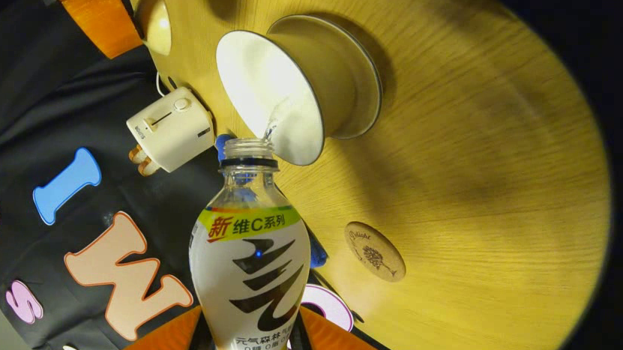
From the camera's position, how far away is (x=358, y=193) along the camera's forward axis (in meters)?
0.22

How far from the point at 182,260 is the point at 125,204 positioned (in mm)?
261

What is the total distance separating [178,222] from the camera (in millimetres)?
568

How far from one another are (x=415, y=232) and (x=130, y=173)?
0.75m

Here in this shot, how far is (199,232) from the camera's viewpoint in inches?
3.38

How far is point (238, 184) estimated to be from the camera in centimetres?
10.0

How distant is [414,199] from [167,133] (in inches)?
16.01

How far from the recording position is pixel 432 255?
0.589 feet

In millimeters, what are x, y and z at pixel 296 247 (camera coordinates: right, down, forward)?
(-5, 33, 92)

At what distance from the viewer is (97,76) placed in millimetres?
509

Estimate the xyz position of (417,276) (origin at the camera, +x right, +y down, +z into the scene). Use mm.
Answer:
(119, 112, 215)

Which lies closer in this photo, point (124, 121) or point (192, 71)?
point (192, 71)

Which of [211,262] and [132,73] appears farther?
[132,73]

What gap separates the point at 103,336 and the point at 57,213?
1.646 feet

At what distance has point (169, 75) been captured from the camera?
1.628 ft

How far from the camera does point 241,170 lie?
100 millimetres

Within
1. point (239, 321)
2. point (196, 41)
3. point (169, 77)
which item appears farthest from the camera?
point (169, 77)

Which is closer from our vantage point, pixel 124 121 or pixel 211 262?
pixel 211 262

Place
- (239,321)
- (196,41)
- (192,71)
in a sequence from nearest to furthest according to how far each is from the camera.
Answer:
(239,321)
(196,41)
(192,71)

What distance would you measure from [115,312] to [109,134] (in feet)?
2.15

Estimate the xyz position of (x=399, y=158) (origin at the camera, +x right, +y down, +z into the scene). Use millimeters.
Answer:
(60, -14, 156)

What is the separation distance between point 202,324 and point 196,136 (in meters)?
0.42

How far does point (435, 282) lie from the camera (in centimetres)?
19.3
